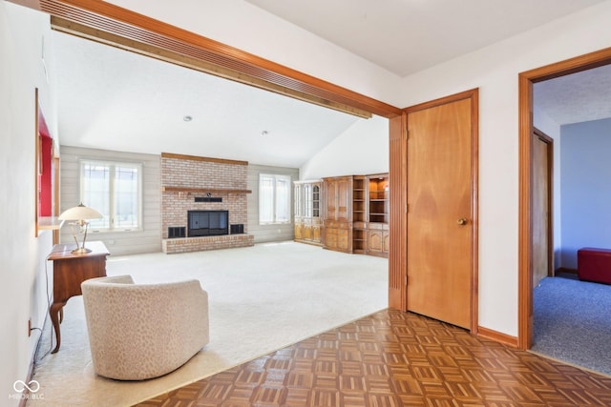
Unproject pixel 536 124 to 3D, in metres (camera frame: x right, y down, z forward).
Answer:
(3.48, -1.20, 4.52)

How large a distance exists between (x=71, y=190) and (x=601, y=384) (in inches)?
338

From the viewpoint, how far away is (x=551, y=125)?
5.04 metres

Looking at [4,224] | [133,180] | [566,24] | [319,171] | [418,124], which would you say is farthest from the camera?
[319,171]

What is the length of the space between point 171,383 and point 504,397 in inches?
87.6

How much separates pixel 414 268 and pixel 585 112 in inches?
155

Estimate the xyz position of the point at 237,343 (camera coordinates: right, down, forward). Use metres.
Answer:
(-0.62, 1.27, 2.70)

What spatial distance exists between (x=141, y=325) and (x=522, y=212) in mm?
3134

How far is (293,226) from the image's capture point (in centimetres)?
1020

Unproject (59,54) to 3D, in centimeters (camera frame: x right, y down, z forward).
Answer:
(-351, -213, 428)

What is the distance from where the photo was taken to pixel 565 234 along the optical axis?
536 cm

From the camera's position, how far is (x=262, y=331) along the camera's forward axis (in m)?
2.97

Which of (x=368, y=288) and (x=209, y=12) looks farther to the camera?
(x=368, y=288)

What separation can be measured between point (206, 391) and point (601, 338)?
347cm

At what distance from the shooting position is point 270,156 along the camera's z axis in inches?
358

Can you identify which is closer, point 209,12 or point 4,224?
point 4,224

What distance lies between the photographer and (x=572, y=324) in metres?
3.08

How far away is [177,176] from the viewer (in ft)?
25.7

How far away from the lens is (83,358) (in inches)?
96.2

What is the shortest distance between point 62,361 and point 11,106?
200 cm

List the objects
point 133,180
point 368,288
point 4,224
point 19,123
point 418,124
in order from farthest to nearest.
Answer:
1. point 133,180
2. point 368,288
3. point 418,124
4. point 19,123
5. point 4,224

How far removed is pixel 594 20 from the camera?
7.31ft

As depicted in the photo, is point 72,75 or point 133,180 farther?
point 133,180
